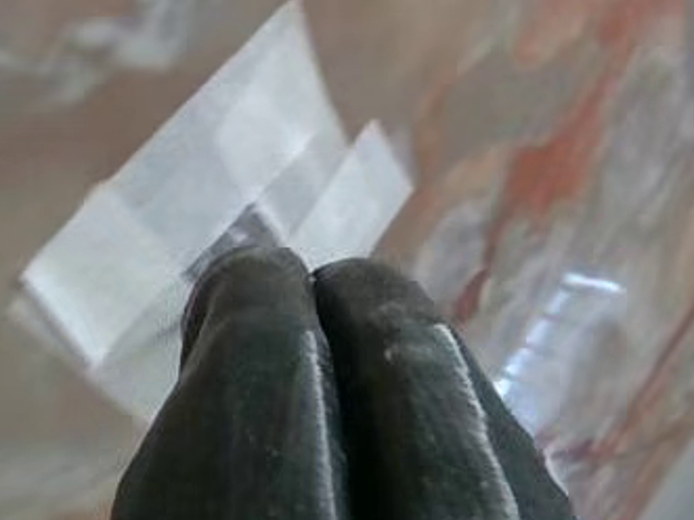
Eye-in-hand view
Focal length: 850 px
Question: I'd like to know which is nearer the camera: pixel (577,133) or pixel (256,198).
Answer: pixel (256,198)

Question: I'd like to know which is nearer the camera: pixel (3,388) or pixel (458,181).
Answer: pixel (3,388)

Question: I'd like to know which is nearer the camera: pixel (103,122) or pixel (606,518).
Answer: pixel (103,122)

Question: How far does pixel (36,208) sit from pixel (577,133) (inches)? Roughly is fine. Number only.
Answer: 9

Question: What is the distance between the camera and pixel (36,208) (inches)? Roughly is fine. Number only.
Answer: 7

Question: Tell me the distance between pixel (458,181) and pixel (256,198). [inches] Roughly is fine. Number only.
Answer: 4

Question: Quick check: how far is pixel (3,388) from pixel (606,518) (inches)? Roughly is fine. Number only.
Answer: 23

